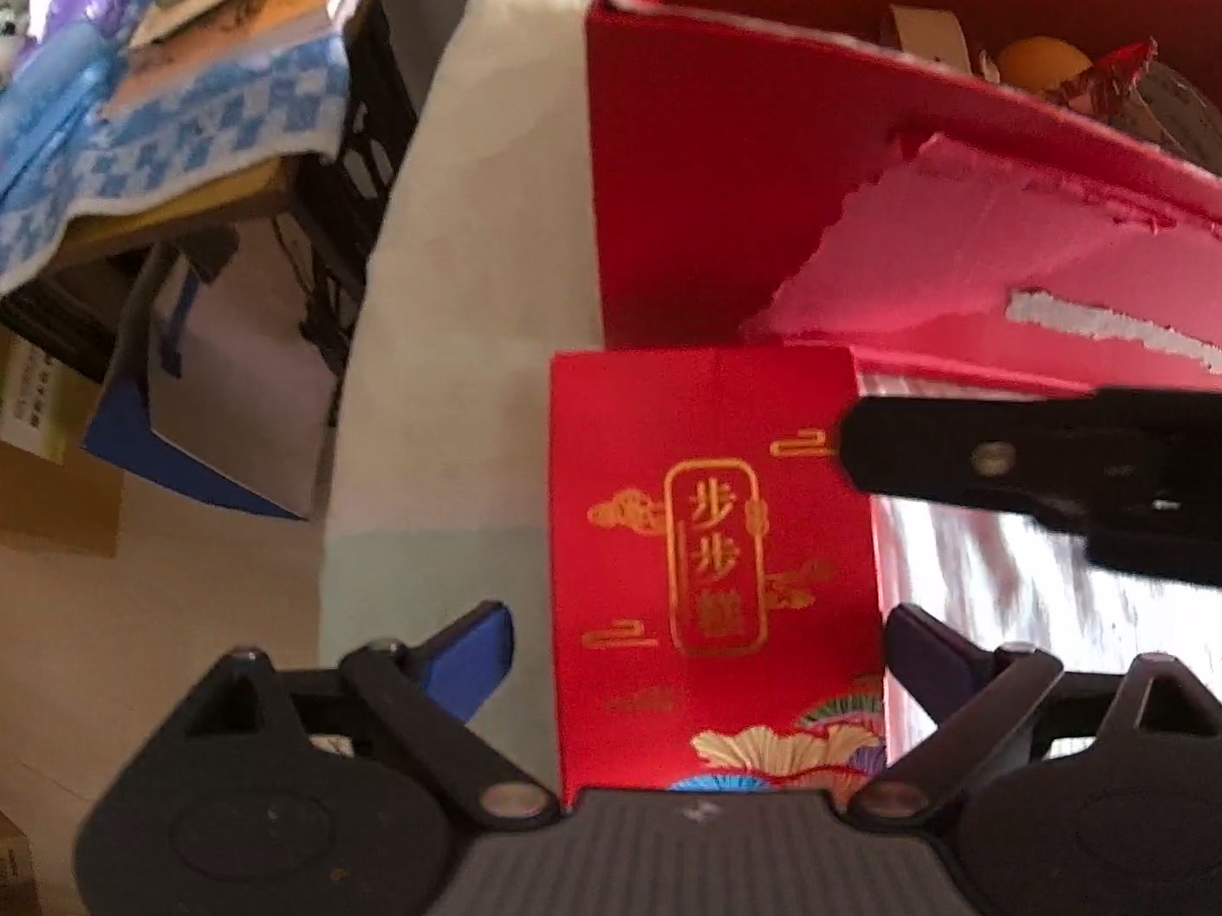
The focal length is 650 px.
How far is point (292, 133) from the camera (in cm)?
23.4
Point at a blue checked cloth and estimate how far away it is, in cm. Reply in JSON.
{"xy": [245, 111], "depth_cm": 23.3}
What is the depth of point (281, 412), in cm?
75.4
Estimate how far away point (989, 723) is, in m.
0.072
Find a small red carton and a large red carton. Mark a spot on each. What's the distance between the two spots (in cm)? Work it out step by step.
Small red carton: pixel (718, 651), depth ≈ 14.1 cm
Large red carton: pixel (925, 217), depth ≈ 12.3 cm
Offset in the image plane ≈ 10.3 cm
Depth offset = 14.1 − 12.3 = 1.8 cm
Straight-line distance = √(offset in the image plane² + depth offset²) = √(10.3² + 1.8²) = 10.5 cm
